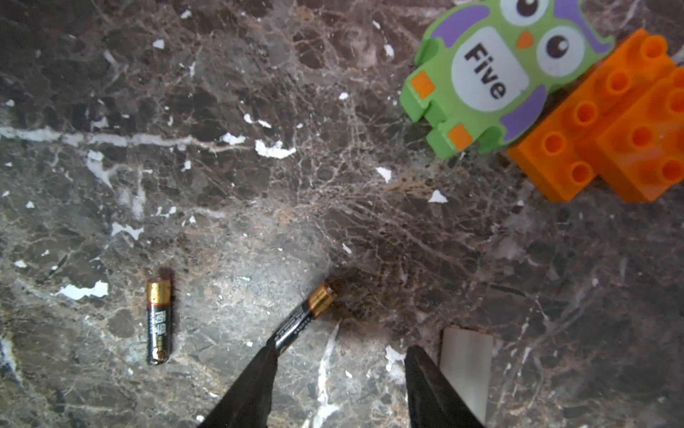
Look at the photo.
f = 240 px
What is the depth value of the green owl block near 481,74 (centimeters)? Just the number.
9.5
In this picture, how far from the camera is the spot at pixel 512,128 (centimeters)? Just the number.
9.6
Is the orange brick near 610,122 at less than 22 cm from the camera?
Yes
Which is closer to where the photo was taken from, the spot at pixel 398,130 or the spot at pixel 121,367?
spot at pixel 398,130
Estimate the distance that separates the green owl block near 481,74 and the spot at pixel 305,207. (in centimeters) Just the number.
9.3
How far into the scene is the spot at pixel 87,355, counting from the camera (centimeters)? Just the number.
14.1
